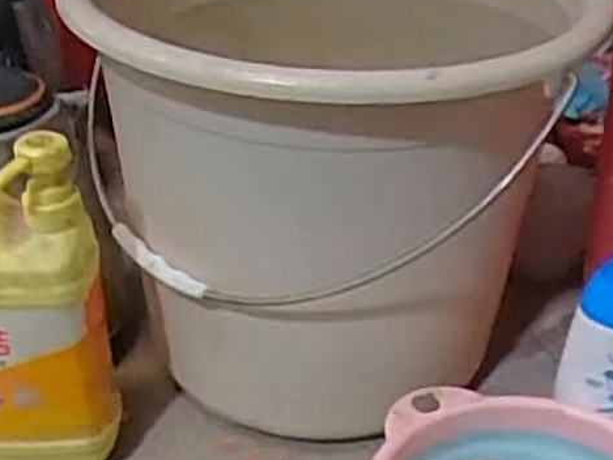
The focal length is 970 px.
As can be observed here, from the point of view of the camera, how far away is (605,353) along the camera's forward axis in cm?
57.9

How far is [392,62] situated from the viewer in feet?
2.749

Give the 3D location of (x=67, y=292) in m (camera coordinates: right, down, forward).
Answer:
(-0.139, 0.036, 0.563)

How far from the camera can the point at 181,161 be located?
563mm

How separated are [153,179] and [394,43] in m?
0.300

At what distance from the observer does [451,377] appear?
2.300 feet

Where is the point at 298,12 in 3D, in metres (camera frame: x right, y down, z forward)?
(-0.006, -0.176, 0.814)

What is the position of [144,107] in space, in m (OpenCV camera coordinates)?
(-0.094, -0.070, 0.572)

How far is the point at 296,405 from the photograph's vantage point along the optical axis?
2.121 ft

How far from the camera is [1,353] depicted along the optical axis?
0.585 meters

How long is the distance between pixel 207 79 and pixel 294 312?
16.2cm

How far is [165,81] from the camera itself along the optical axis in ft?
1.702

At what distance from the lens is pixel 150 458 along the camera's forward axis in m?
0.661

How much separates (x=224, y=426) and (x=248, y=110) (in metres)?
0.273

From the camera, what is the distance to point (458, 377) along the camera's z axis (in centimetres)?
70.6
